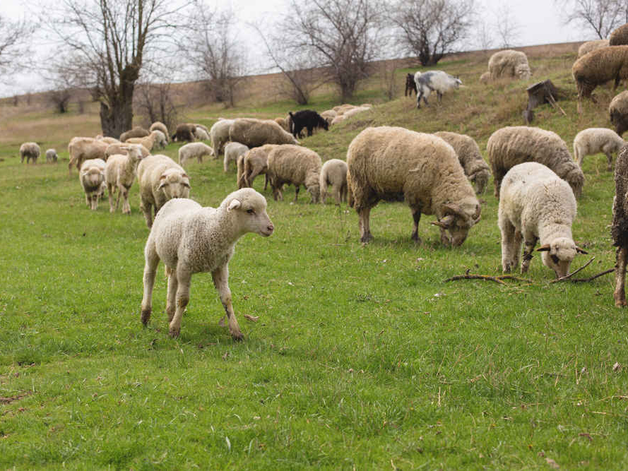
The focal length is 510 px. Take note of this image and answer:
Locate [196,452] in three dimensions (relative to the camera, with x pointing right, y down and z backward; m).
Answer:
(-0.83, 1.53, -3.56)

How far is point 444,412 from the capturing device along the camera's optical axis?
158 inches

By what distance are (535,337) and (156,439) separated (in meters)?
3.96

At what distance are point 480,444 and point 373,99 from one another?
4047 cm

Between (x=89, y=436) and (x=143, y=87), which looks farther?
(x=143, y=87)

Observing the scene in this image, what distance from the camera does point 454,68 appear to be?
1711 inches

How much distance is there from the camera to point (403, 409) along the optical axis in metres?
4.05

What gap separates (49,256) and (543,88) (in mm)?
17732

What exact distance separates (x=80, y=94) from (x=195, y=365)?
219 ft

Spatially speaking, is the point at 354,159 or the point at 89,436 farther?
the point at 354,159

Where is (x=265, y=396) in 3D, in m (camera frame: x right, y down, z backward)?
(-0.41, 1.38, -4.32)

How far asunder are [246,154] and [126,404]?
14.1 meters

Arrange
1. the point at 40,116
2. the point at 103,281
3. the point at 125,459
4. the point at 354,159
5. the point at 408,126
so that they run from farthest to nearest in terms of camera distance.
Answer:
the point at 40,116
the point at 408,126
the point at 354,159
the point at 103,281
the point at 125,459

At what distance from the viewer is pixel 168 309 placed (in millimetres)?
6246

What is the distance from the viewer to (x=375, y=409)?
4009 mm

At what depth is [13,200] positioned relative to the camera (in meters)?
17.5

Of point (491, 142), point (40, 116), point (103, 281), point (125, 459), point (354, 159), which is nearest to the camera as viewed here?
point (125, 459)

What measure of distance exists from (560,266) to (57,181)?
21.4 meters

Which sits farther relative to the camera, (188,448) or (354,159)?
(354,159)

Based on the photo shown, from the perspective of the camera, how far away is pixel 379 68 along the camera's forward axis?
47964 mm

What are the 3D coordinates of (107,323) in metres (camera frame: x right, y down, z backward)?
(-2.61, 1.11, -6.37)

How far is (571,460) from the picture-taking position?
3365mm

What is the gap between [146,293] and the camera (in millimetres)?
6216
